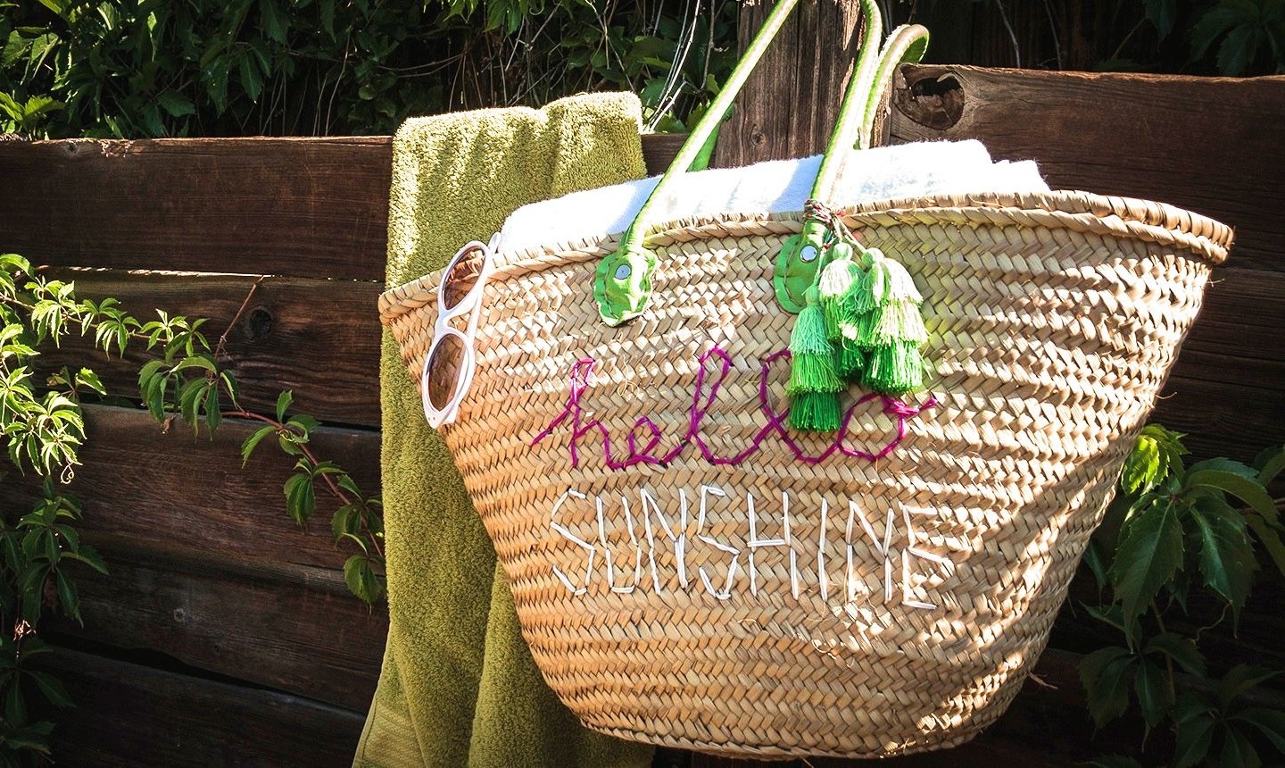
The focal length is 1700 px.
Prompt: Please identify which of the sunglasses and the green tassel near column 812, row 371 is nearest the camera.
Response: the green tassel

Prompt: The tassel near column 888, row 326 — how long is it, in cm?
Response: around 8.9 centimeters

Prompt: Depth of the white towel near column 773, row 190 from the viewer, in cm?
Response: around 114.9 centimeters

